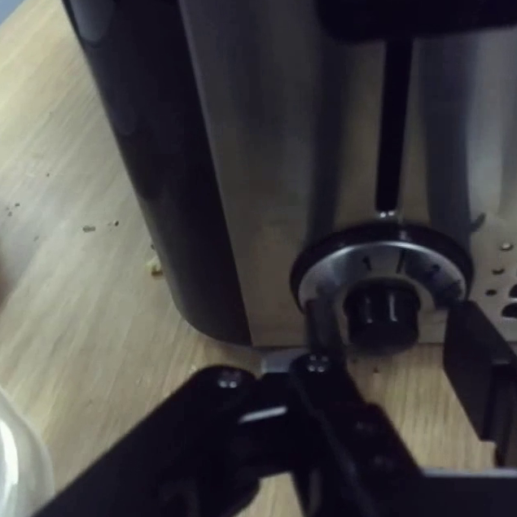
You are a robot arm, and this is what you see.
1. To grasp the black knob near x=380, y=306, what opening width is needed? Measure in centimeters.
1.9
